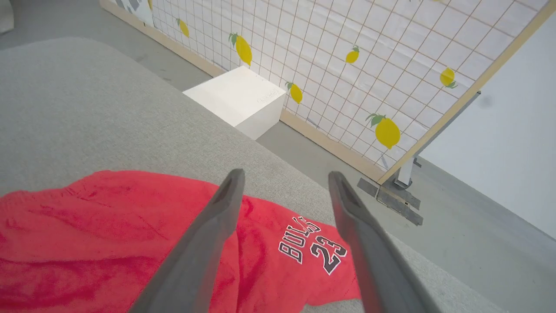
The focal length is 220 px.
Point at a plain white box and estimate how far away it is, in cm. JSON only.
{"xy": [236, 97], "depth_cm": 72.8}
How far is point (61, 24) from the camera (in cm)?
108.9
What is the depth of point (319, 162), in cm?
81.7
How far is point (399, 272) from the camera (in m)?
0.06
